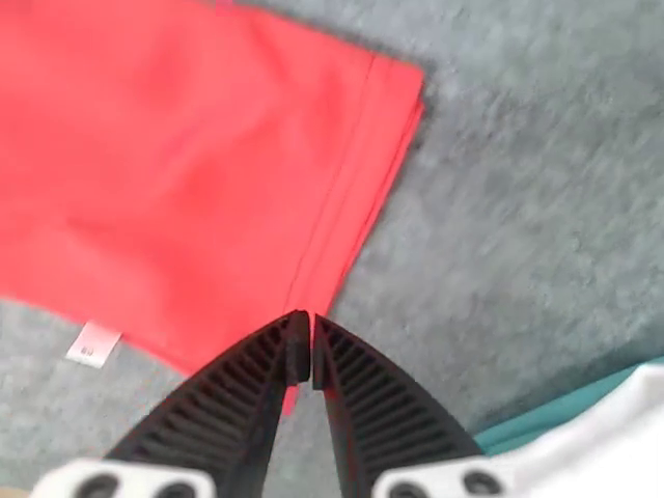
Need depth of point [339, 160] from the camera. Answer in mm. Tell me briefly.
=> It's about 180 millimetres away.
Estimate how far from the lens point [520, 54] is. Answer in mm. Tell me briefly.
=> Maybe 166 millimetres.
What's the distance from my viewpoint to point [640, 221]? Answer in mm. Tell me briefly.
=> 192 millimetres, roughly.
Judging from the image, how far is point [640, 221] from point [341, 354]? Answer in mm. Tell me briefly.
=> Close to 148 millimetres.
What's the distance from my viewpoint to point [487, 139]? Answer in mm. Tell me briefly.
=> Point [487, 139] sits about 177 millimetres away.
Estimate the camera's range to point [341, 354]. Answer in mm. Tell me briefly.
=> 117 millimetres, roughly.
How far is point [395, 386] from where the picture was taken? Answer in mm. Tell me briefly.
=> Approximately 101 millimetres.
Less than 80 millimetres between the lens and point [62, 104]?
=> no
